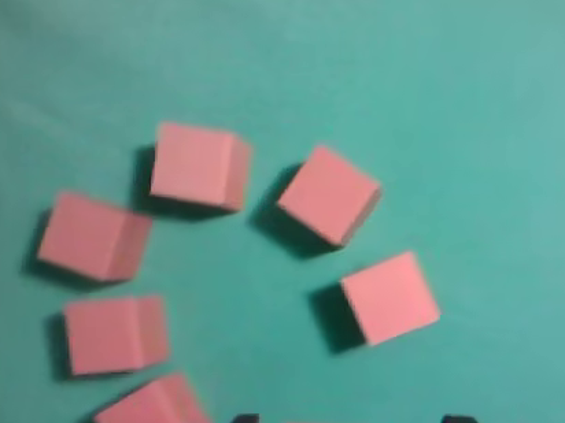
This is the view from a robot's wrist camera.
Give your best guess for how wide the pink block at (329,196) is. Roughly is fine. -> 33 millimetres
